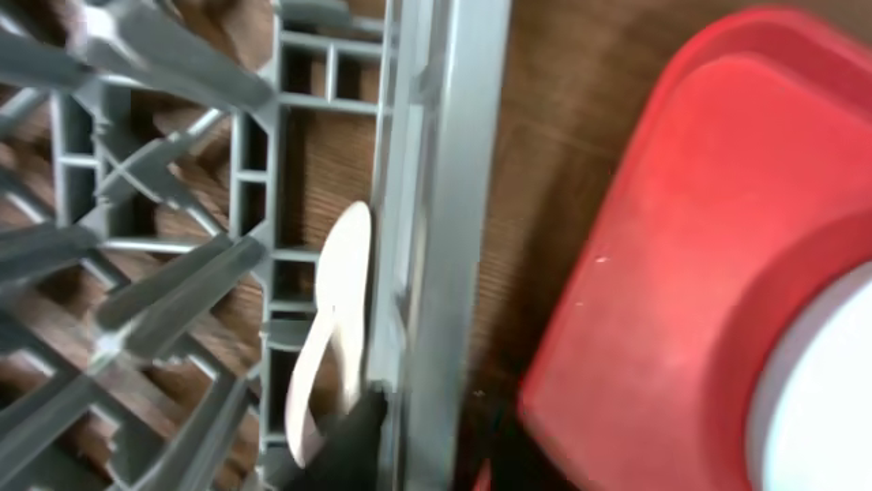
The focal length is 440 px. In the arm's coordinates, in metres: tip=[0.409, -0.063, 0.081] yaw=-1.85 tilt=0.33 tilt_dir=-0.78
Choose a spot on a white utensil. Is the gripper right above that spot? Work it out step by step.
White utensil: pixel (341, 295)
Where the gripper would land: (432, 403)
Error right in the picture ≈ -0.020 m
Error up in the picture ≈ 0.015 m
Picture right, in the arm's axes = (cos(yaw), sin(yaw)) = (cos(-1.85), sin(-1.85)) = (-0.276, -0.961)
Picture up, in the arm's axes = (-sin(yaw), cos(yaw)) = (0.961, -0.276)
Move = error right × picture right + error up × picture up = -0.020 × (-0.276, -0.961) + 0.015 × (0.961, -0.276) = (0.020, 0.015) m
New position = tip + move = (0.409, -0.063) + (0.020, 0.015) = (0.429, -0.048) m
Distance to move = √(0.020² + 0.015²) = 0.025 m
Lined up (within 0.02 m)? 0.025 ≥ 0.02, so no
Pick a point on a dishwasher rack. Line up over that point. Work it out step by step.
Dishwasher rack: pixel (451, 162)
Where the gripper would land: (432, 403)
Error right in the picture ≈ -0.002 m
Error up in the picture ≈ 0.050 m
Picture right, in the arm's axes = (cos(yaw), sin(yaw)) = (cos(-1.85), sin(-1.85)) = (-0.276, -0.961)
Picture up, in the arm's axes = (-sin(yaw), cos(yaw)) = (0.961, -0.276)
Move = error right × picture right + error up × picture up = -0.002 × (-0.276, -0.961) + 0.050 × (0.961, -0.276) = (0.049, -0.012) m
New position = tip + move = (0.409, -0.063) + (0.049, -0.012) = (0.458, -0.075) m
Distance to move = √(0.049² + (-0.012)²) = 0.050 m
Lined up already (within 0.02 m)? 0.050 ≥ 0.02, so no
